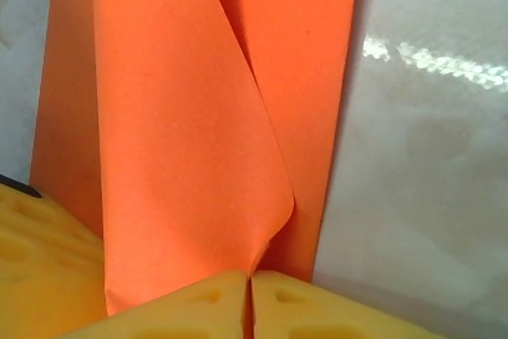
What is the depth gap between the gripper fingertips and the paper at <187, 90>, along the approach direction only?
1.4 centimetres
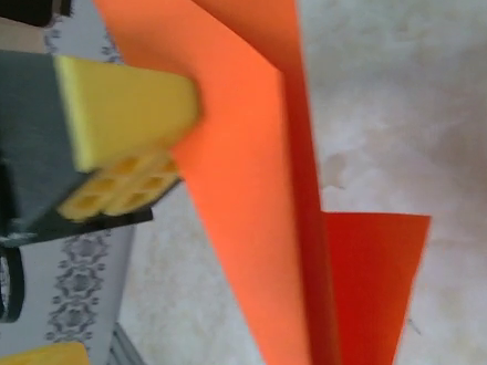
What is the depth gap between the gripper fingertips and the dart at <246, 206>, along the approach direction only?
4.1 centimetres
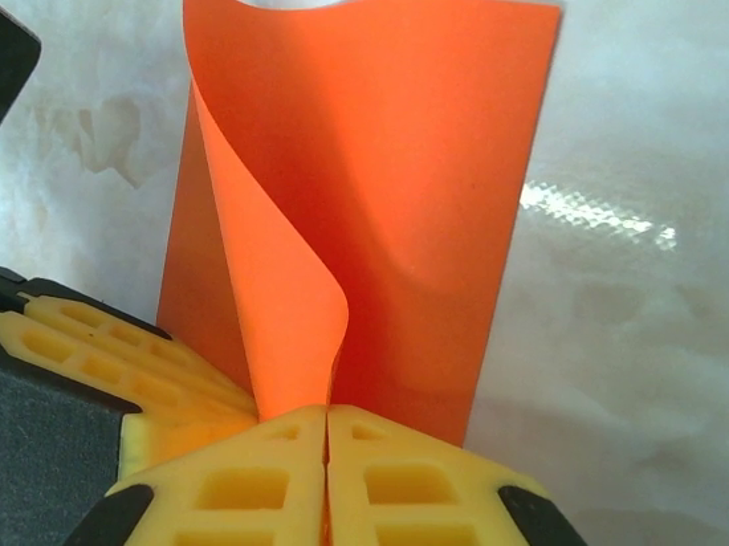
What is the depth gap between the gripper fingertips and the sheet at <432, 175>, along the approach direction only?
2.2 centimetres
